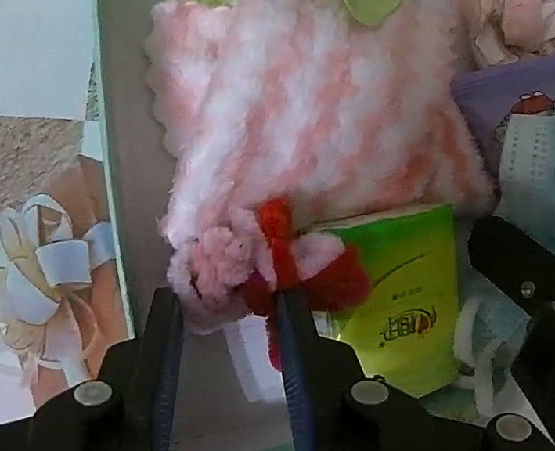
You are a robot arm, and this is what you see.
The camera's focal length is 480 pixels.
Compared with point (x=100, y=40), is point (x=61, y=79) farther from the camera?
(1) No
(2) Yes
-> 2
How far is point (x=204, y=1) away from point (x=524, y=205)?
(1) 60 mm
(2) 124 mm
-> 2
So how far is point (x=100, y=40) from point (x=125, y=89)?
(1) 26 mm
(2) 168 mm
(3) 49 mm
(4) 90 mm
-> 1
